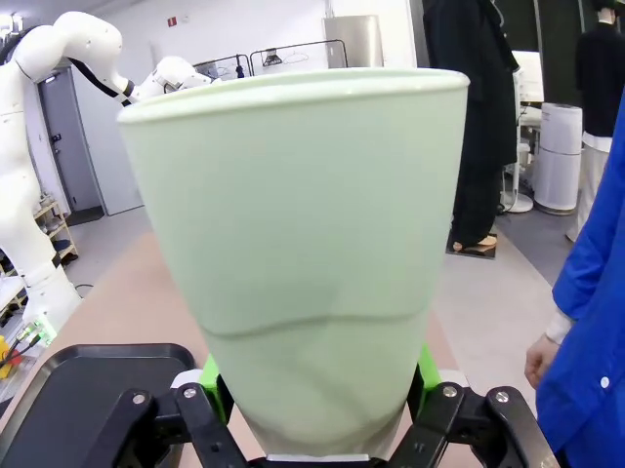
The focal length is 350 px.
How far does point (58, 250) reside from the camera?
8.965 feet

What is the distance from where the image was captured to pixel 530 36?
9.884ft

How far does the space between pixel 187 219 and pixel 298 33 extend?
3.92 m

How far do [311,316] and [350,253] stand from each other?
1.7 cm

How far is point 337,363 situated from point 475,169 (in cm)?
206.5

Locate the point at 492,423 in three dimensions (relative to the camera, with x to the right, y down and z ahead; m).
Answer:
(0.052, 0.052, 0.086)

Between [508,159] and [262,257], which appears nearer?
[262,257]

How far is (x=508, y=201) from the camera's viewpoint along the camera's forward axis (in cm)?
251.2

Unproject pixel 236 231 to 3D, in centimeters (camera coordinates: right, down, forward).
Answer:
(-1.4, -0.3, 6.3)

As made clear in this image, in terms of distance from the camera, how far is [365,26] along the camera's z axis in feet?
10.75

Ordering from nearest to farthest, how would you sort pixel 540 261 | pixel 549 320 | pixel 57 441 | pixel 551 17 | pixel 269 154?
1. pixel 269 154
2. pixel 57 441
3. pixel 549 320
4. pixel 540 261
5. pixel 551 17

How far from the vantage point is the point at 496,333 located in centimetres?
147.5

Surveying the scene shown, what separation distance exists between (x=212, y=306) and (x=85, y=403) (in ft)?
1.33

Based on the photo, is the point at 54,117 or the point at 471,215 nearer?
the point at 471,215

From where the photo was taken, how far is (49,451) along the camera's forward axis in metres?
0.27

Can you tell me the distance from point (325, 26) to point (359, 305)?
395.3 centimetres

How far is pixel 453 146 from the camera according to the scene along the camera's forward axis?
0.07 meters

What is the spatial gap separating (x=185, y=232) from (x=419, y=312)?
5.8cm

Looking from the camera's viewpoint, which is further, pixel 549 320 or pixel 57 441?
pixel 549 320

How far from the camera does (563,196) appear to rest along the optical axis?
2233 mm

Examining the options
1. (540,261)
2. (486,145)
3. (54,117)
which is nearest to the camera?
(486,145)

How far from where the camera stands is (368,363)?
86mm

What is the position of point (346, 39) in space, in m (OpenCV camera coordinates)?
(0.326, -2.209, 3.334)
